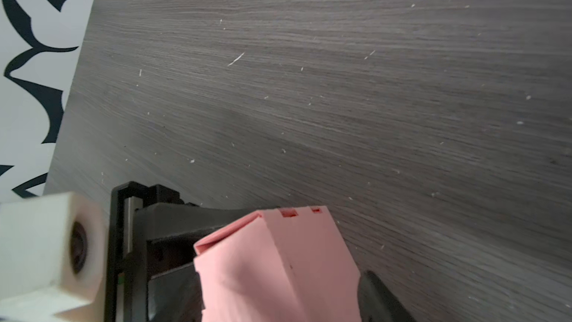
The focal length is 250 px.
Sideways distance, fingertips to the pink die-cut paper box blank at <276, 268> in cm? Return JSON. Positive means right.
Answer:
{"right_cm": -0.1}
